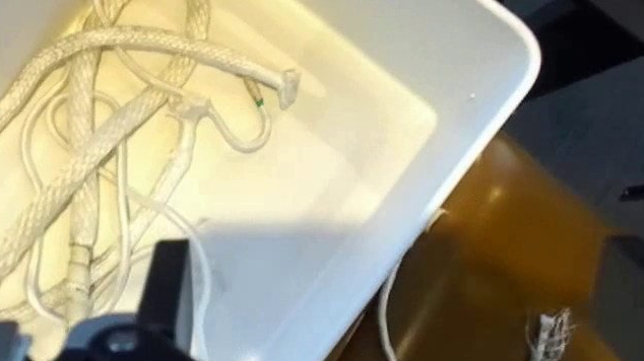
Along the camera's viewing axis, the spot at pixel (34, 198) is fifty-one centimetres out.
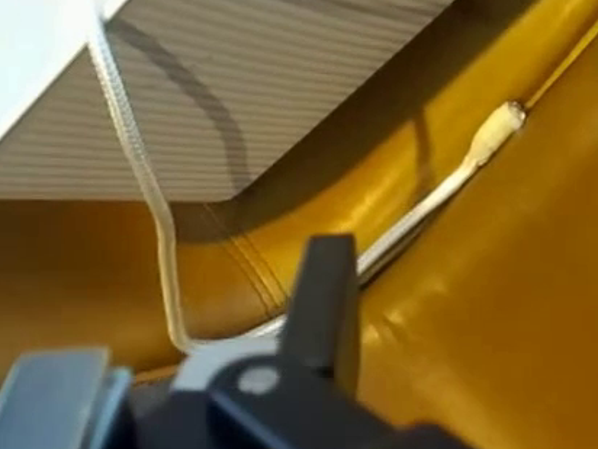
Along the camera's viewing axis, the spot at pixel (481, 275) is forty-eight centimetres out.
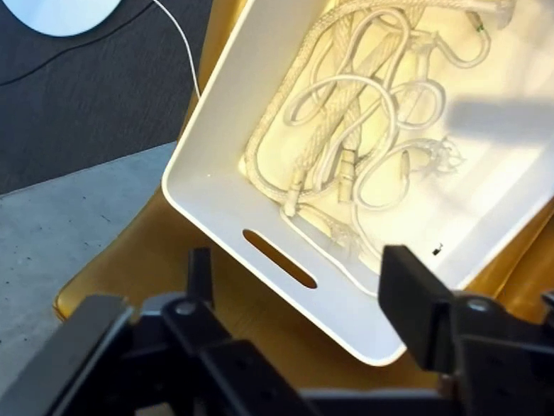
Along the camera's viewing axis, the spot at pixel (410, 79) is fifty-eight centimetres out.
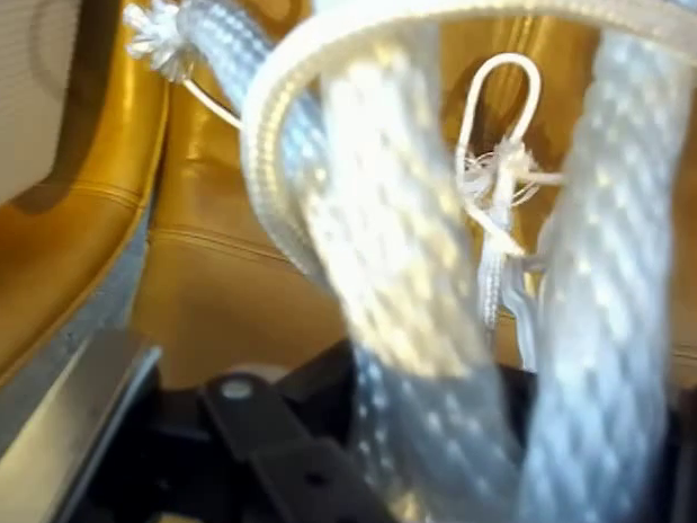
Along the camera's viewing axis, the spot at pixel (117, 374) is twelve centimetres out.
